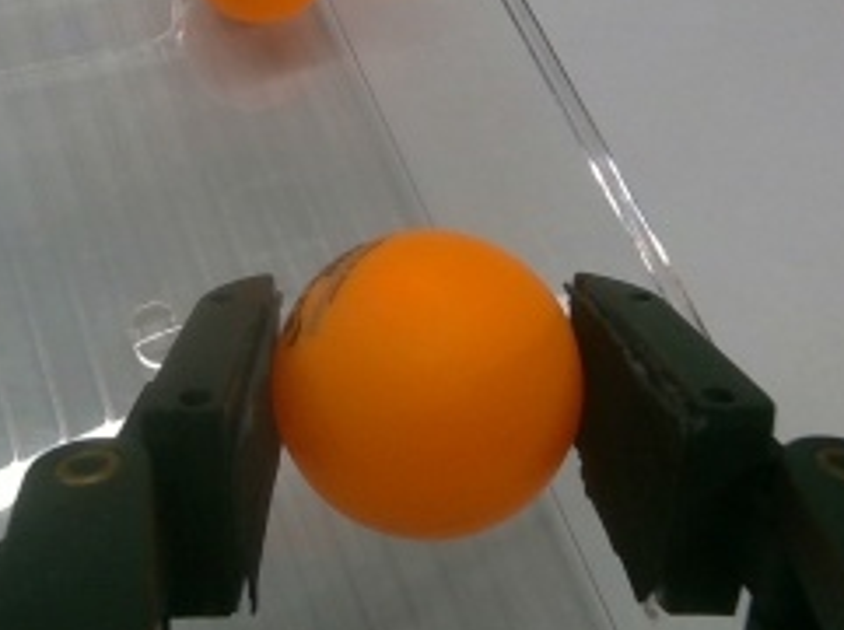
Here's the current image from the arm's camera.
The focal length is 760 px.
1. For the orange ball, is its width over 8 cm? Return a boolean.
False
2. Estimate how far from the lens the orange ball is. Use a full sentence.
By my estimate, the orange ball is 8.2 cm from the camera.
